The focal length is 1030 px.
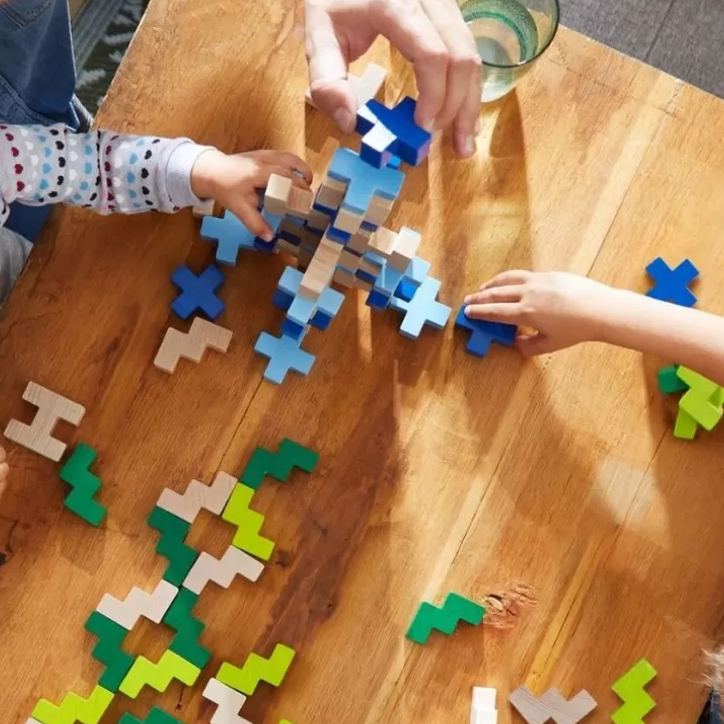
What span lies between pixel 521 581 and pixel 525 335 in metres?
0.25

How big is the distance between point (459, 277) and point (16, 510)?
502mm

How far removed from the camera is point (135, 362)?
1.04 m

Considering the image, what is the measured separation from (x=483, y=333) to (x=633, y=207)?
0.21 metres

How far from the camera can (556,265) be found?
1.06 metres

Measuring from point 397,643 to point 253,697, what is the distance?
15cm

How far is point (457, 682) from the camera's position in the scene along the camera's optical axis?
1012 mm

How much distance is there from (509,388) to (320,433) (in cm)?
20

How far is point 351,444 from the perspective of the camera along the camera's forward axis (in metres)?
1.04

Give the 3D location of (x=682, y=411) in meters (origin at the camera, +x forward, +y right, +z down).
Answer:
(1.03, 0.32, 0.05)

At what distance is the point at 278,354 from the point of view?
1029 mm

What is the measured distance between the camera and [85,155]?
1.02m

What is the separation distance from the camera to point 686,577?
1023mm

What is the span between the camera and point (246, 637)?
102cm

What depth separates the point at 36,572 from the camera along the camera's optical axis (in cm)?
102

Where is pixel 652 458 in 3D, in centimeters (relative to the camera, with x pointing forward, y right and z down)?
(104, 30, 10)

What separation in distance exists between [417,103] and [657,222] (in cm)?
33

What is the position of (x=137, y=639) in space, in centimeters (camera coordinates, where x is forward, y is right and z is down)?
(102, -22, 27)
